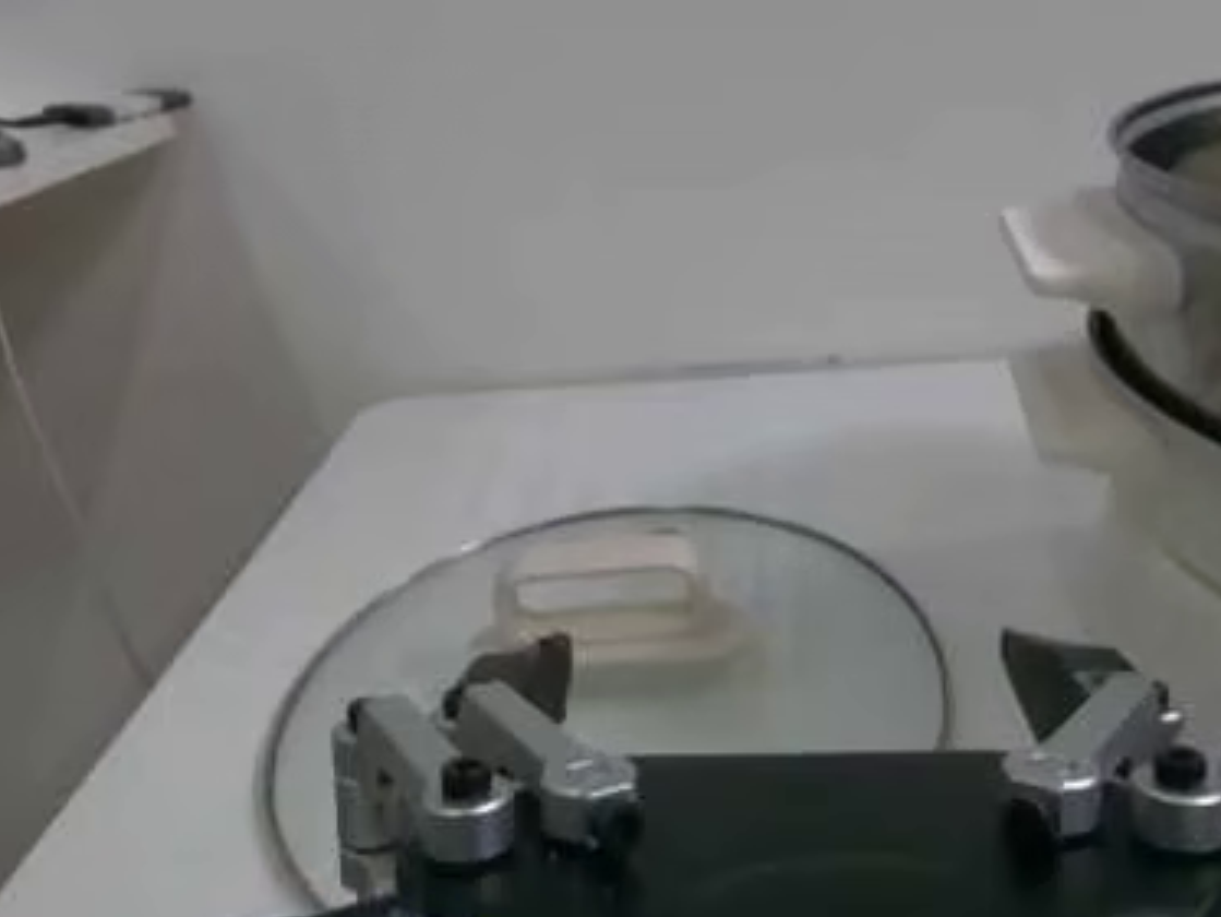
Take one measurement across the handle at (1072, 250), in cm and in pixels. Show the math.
Real size ≈ 5.0 cm
Edge pixels: (1013, 250), (1170, 250)
Size in the image = 1170 − 1013 = 157 px
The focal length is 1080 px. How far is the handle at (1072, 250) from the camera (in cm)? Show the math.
Distance = focal length × real size / size in the image = 1080 × 5.0 / 157 = 34.4 cm
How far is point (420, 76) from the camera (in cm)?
69.5
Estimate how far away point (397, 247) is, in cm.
73.9
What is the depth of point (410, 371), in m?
0.775
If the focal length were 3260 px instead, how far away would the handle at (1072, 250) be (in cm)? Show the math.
Distance = focal length × real size / size in the image = 3260 × 5.0 / 157 = 103.8 cm
